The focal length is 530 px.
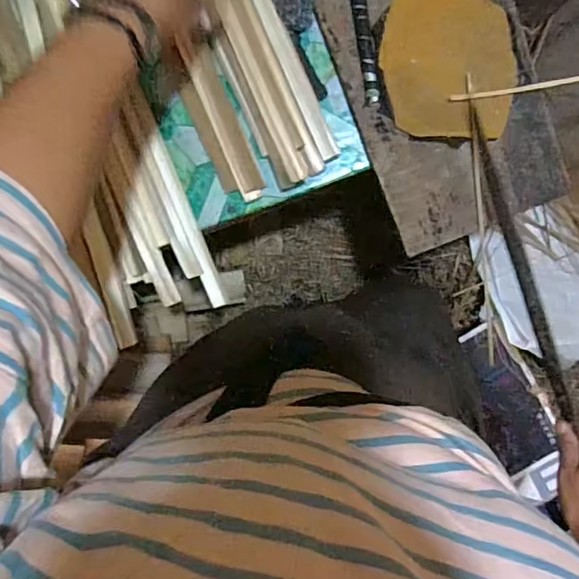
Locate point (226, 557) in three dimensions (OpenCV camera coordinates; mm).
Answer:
(-22, 97, 193)

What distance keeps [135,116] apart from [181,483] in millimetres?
479

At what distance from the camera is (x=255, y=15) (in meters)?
0.580

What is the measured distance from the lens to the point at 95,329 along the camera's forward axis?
0.352 meters

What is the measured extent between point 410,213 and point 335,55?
0.636 ft

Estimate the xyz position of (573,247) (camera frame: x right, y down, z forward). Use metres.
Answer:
(0.543, -0.081, 0.965)

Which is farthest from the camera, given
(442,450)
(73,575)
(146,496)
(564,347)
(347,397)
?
(564,347)

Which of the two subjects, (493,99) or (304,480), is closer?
(304,480)

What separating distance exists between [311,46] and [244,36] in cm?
8.3

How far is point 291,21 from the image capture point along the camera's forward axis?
58.7cm

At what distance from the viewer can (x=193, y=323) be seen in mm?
946

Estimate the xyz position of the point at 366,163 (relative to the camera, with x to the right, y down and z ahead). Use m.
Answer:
(0.092, -0.147, 0.617)

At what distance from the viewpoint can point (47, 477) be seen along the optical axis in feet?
0.847

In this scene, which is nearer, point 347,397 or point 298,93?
point 347,397

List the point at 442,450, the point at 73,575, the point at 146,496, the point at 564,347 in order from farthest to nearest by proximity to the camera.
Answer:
the point at 564,347, the point at 442,450, the point at 146,496, the point at 73,575

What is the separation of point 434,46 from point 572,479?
478 millimetres

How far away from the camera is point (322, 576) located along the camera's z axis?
0.193 meters

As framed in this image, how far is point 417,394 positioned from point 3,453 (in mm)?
958

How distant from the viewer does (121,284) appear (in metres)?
0.618

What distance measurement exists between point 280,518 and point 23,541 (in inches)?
3.49

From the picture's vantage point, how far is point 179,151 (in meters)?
0.628

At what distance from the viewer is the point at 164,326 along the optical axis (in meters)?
0.890

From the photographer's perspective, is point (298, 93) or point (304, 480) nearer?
point (304, 480)
